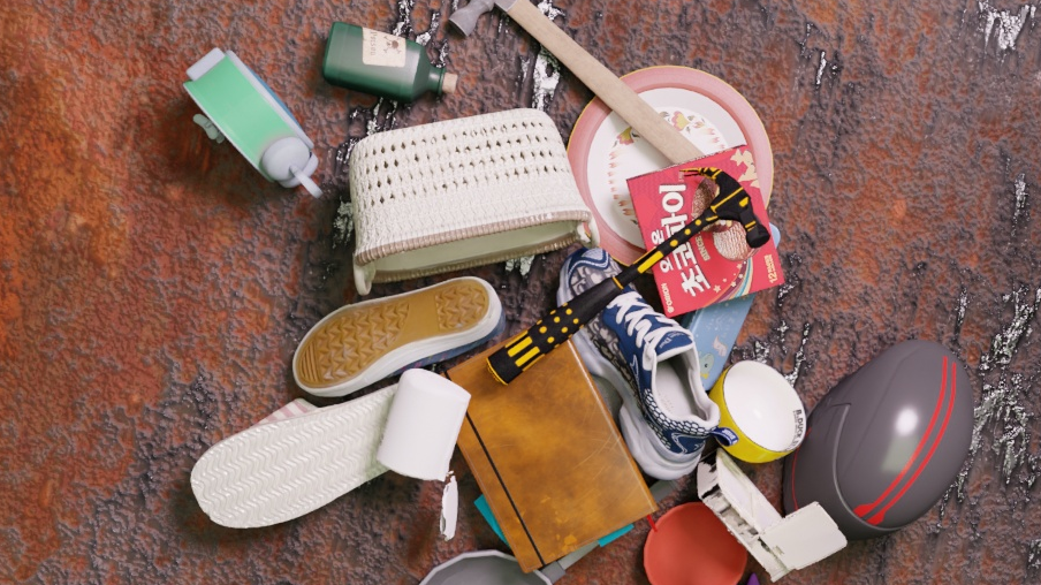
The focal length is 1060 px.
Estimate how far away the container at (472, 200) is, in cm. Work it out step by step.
Opposite edges: (353, 277), (596, 224)
Real size parallel to the image plane ≈ 25.3 cm
Apparent size = √((596 − 353)² + (277 − 224)²) = 249 px
Depth = focal length × real size ÷ apparent size = 1060 × 25.3 ÷ 249 = 107.7 cm
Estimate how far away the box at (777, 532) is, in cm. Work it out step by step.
Opposite edges: (717, 451), (815, 563)
Real size parallel to the image plane ≈ 16.3 cm
Apparent size = √((815 − 717)² + (563 − 451)²) = 149 px
Depth = focal length × real size ÷ apparent size = 1060 × 16.3 ÷ 149 = 116.0 cm
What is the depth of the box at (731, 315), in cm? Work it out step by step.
Opposite edges: (775, 226), (704, 389)
Real size parallel to the image plane ≈ 20.1 cm
Apparent size = √((775 − 704)² + (389 − 226)²) = 178 px
Depth = focal length × real size ÷ apparent size = 1060 × 20.1 ÷ 178 = 119.7 cm
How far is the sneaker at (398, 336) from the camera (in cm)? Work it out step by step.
Opposite edges: (292, 370), (498, 296)
Real size parallel to the image plane ≈ 23.3 cm
Apparent size = √((498 − 292)² + (370 − 296)²) = 219 px
Depth = focal length × real size ÷ apparent size = 1060 × 23.3 ÷ 219 = 112.8 cm
